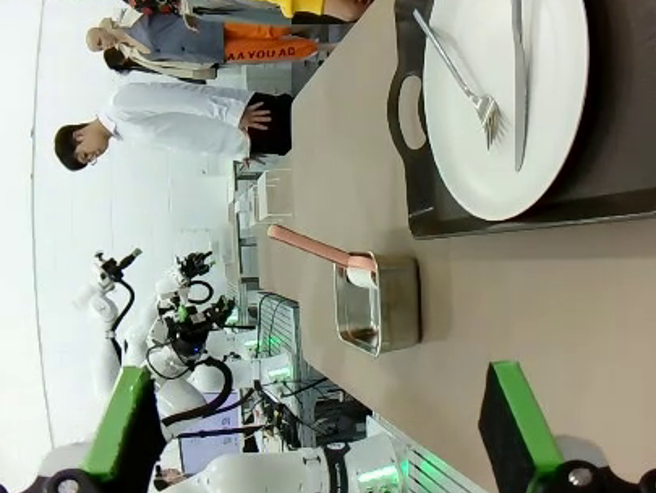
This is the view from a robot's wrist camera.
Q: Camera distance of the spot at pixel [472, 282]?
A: 57.6 centimeters
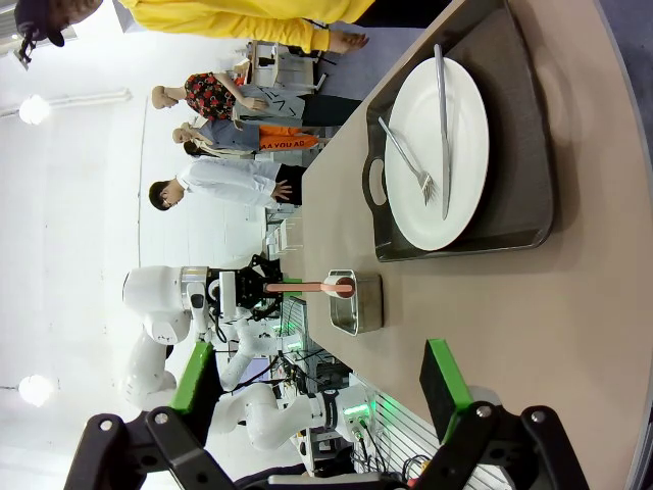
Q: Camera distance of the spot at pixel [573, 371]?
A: 27.8 centimeters
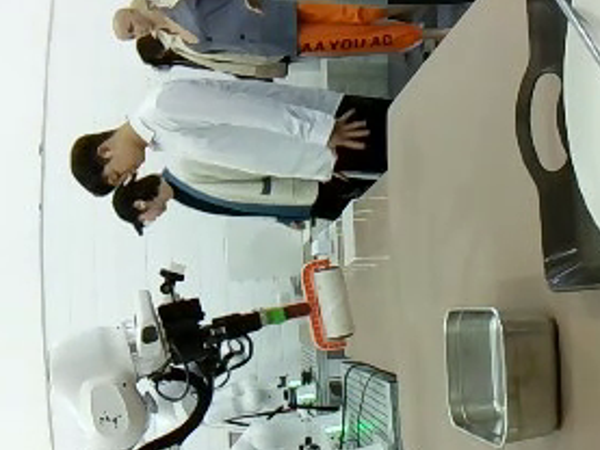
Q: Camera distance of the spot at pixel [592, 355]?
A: 60.0 centimeters
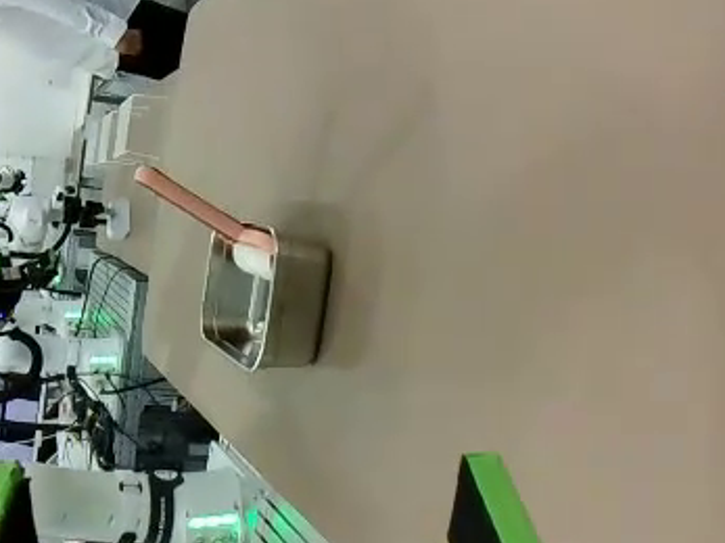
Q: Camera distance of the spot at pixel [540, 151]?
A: 44.3 centimeters
